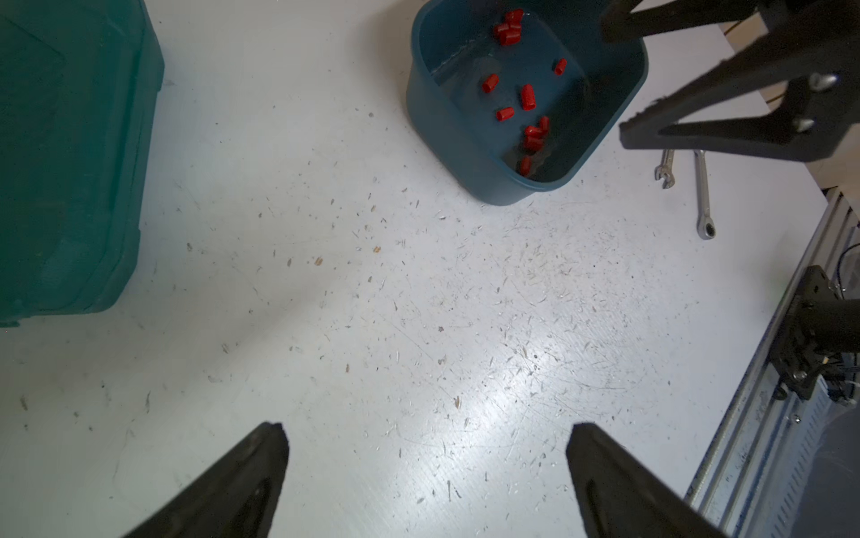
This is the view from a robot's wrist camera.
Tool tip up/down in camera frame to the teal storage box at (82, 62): Up
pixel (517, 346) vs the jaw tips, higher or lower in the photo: Higher
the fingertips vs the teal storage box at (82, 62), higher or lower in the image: Lower
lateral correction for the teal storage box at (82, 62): Left
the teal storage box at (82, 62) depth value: 0.154 m
